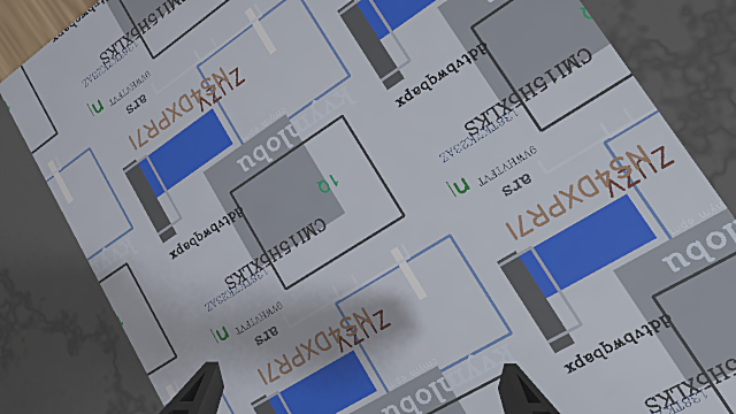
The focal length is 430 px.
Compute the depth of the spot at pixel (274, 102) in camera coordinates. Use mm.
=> 163
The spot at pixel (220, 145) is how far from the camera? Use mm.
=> 167
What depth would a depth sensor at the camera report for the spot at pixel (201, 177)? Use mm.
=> 169
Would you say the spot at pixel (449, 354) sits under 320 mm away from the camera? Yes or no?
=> Yes
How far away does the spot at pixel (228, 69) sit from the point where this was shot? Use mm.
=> 166
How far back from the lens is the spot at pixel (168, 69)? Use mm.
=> 171
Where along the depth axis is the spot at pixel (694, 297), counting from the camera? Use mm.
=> 135
